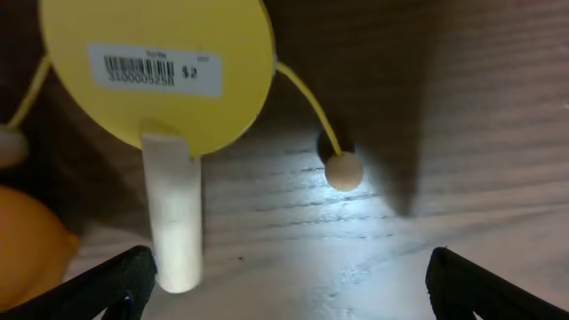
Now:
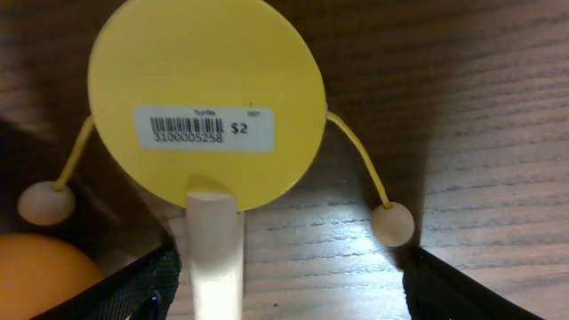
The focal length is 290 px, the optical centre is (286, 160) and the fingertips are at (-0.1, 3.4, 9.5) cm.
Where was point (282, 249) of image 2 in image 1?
[242, 200]
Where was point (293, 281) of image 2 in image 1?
[255, 233]
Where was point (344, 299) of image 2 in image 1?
[305, 250]
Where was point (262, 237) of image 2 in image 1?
[222, 188]
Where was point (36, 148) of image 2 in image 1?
out of view
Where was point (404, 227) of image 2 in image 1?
[355, 172]
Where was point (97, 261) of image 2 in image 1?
[59, 213]
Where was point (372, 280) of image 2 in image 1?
[330, 230]
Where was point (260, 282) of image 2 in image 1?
[221, 234]
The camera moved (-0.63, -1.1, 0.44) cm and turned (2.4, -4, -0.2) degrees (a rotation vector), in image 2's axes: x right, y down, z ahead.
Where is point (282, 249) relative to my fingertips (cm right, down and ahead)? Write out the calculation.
Same point in image 1: (242, 200)
Lens distortion: small
Without the rotation = (242, 200) rotated by (-2.4, 4, 0.2) degrees = (262, 212)
Parallax in y = 212 - 249 = -37 px
Pixels from centre = 212 - 160 = 52 px
Depth = (focal length * move down - pixels from centre * move ahead) / parallax = (290 * (-1.1) - 52 * 0.44) / (-37) = (-319 - 22.88) / (-37) = -341.88 / (-37) = 9.2 cm
Right of the camera = (x - centre x) * depth / focal length = (282 - 286) * 9.2 / 290 = -0.1 cm
Down from the camera = (y - centre y) * depth / focal length = (249 - 160) * 9.2 / 290 = 2.8 cm
From the fingertips = (right, down, depth) - fingertips = (-0.1, 2.8, 9.2) - (-0.1, 3.4, 9.5) = (0.0, -0.6, -0.3) cm
Would the fingertips close on that exact spot? yes
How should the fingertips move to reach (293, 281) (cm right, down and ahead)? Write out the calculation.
Same point in image 1: (255, 233)
Lens distortion: small
Without the rotation = (255, 233) rotated by (-2.4, 4, 0.2) degrees = (275, 246)
Parallax in y = 246 - 281 = -35 px
Pixels from centre = 246 - 160 = 86 px
Depth = (focal length * move down - pixels from centre * move ahead) / parallax = (290 * (-1.1) - 86 * 0.44) / (-35) = (-319 - 37.84) / (-35) = -356.84 / (-35) = 10.2 cm
Right of the camera = (x - centre x) * depth / focal length = (293 - 286) * 10.2 / 290 = 0.2 cm
Down from the camera = (y - centre y) * depth / focal length = (281 - 160) * 10.2 / 290 = 4.3 cm
From the fingertips = (right, down, depth) - fingertips = (0.2, 4.3, 10.2) - (-0.1, 3.4, 9.5) = (0.3, 0.9, 0.7) cm
Would the fingertips close on that exact spot? maybe
